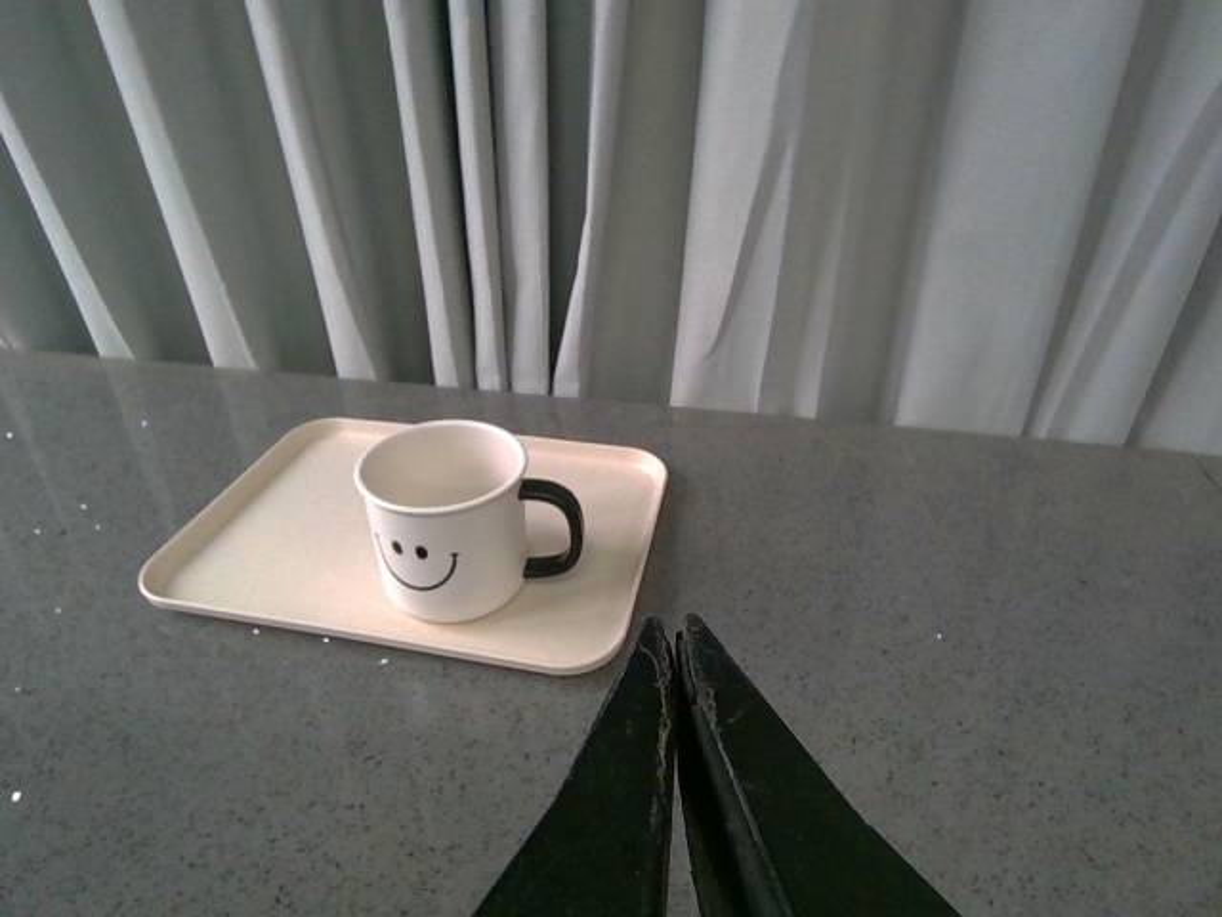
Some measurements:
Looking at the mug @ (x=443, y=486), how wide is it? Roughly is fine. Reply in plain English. Roughly 11cm.
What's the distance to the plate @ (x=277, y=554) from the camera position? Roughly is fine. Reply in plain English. That's 49cm.
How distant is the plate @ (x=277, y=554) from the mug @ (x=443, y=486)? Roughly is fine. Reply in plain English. Roughly 12cm.
